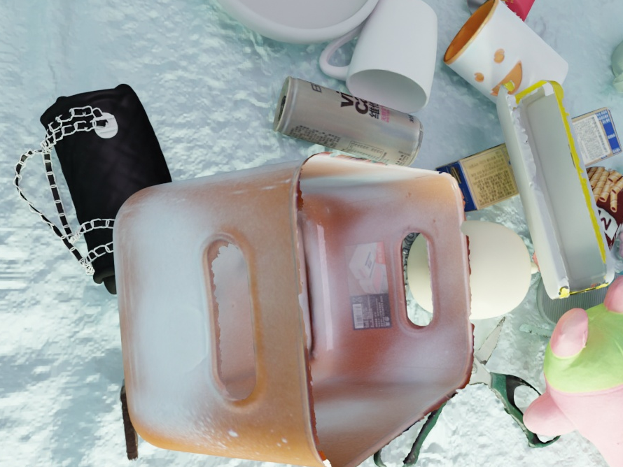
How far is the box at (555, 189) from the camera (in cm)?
61.0
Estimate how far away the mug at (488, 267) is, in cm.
62.1
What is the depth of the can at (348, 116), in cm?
61.2
